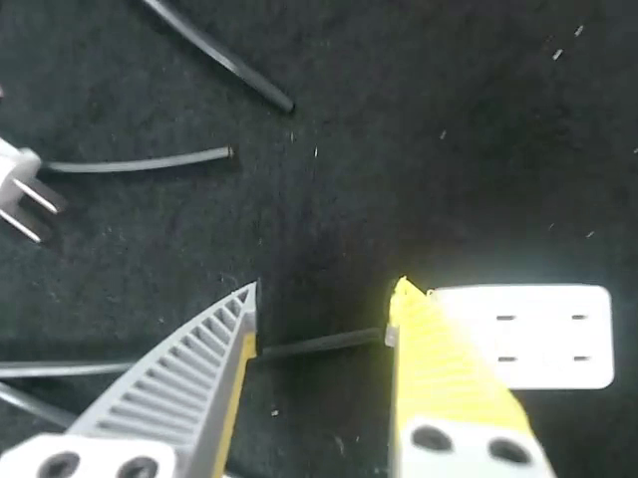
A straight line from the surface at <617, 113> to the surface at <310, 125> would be 11 cm long.
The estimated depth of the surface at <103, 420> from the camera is 8 cm.
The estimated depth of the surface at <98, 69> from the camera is 15 cm.
